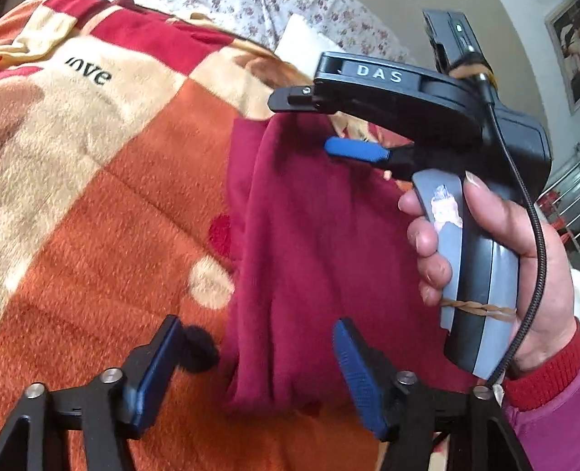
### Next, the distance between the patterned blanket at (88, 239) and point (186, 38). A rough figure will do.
24 cm.

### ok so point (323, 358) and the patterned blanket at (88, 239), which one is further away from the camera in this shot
Point (323, 358).

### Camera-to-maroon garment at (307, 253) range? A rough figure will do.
18 cm.

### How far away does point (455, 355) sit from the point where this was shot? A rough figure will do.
12 cm.

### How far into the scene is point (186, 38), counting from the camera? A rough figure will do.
23 cm.

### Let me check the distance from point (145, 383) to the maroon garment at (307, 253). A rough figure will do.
13 cm.

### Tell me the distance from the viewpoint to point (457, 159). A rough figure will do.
14 cm.

